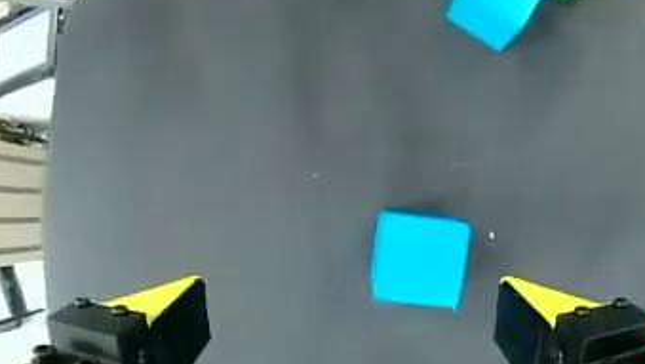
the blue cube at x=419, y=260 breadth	31 mm.
